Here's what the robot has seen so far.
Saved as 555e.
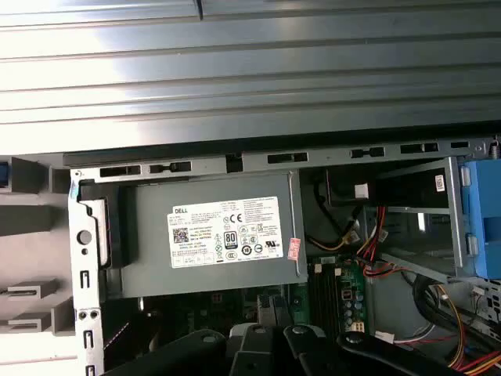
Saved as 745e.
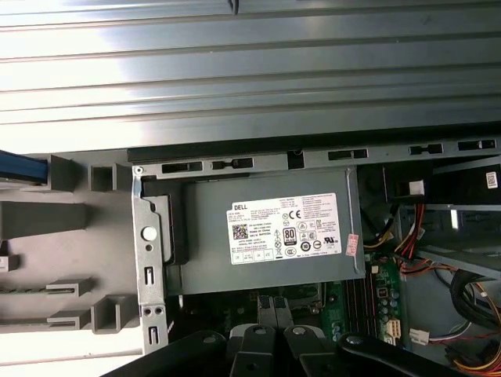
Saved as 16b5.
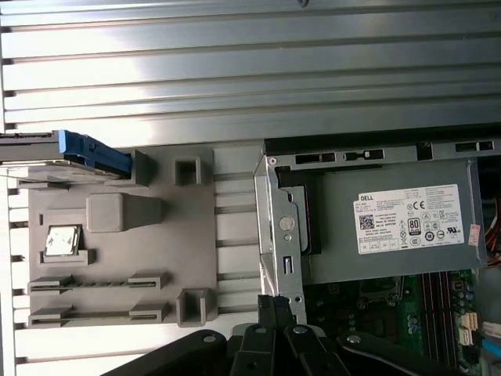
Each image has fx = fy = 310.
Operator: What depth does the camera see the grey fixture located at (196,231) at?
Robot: 365 mm
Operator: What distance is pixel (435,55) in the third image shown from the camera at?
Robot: 385 mm
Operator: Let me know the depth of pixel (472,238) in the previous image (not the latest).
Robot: 365 mm
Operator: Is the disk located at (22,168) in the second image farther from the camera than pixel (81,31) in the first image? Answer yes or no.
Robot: No
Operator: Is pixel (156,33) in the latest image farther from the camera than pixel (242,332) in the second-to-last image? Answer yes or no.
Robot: Yes
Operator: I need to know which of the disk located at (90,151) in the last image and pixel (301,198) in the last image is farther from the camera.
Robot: The disk located at (90,151) in the last image
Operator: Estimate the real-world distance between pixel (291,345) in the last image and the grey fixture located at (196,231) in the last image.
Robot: 275 mm
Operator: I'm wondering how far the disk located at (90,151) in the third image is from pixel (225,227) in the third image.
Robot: 177 mm
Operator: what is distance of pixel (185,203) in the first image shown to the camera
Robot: 214 mm
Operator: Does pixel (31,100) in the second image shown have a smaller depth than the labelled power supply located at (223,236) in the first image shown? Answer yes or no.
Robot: No
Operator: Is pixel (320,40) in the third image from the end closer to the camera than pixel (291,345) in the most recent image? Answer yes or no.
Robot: No
